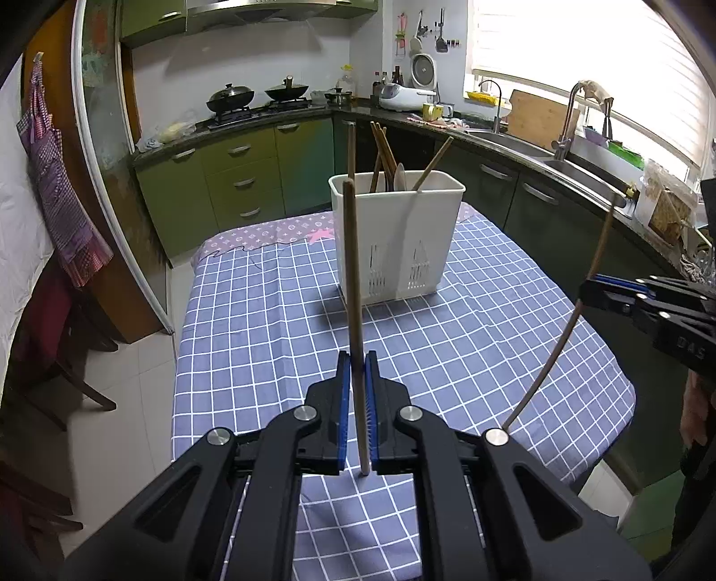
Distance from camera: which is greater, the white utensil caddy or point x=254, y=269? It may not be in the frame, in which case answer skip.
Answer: Point x=254, y=269
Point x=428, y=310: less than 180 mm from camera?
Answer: Nope
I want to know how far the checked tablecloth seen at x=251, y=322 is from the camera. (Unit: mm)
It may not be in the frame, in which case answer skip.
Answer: Around 343 mm
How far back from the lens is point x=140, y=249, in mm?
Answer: Around 1056 mm
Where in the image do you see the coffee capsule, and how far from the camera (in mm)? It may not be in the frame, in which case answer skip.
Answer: skip
